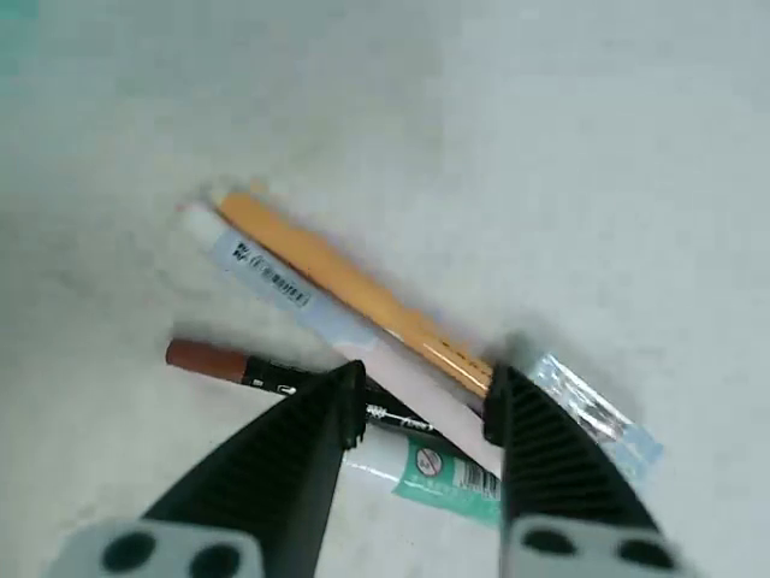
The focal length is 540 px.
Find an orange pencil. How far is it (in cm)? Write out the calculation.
Location: (350, 290)
Edge pixels: (345, 303), (365, 274)
Apparent size = √((365 − 345)² + (303 − 274)²) = 35 px
Actual size ≈ 1.2 cm
Depth = focal length × actual size / apparent size = 540 × 1.2 / 35 = 18.5 cm
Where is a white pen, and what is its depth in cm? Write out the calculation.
Location: (271, 277)
Edge pixels: (336, 348), (360, 316)
Apparent size = √((360 − 336)² + (348 − 316)²) = 40 px
Actual size ≈ 1.4 cm
Depth = focal length × actual size / apparent size = 540 × 1.4 / 40 = 18.9 cm
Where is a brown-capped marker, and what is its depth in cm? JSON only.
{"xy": [223, 363], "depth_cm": 18.0}
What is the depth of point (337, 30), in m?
0.176
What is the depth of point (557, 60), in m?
0.186
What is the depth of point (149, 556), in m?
0.071
